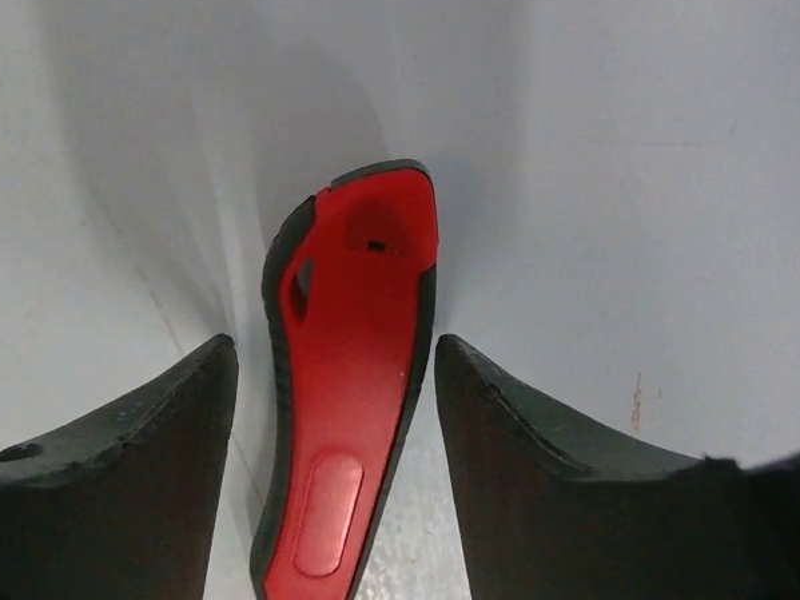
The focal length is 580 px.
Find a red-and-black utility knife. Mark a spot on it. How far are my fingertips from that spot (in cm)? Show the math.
Where the fingertips would meet: pixel (333, 349), depth ≈ 14.9 cm
Red-and-black utility knife: pixel (353, 251), depth ≈ 12.4 cm
Ahead = object depth - fingertip depth = 12.4 - 14.9 = -2.5 cm
Right of the fingertips ≈ 0.4 cm
Down from the fingertips ≈ -2.4 cm
Distance = sqrt(ahead^2 + right^2 + down^2) = sqrt((-2.5)^2 + 0.4^2 + (-2.4)^2) = 3.5 cm
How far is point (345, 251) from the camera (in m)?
0.124
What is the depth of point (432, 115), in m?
0.137
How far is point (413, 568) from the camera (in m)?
0.184
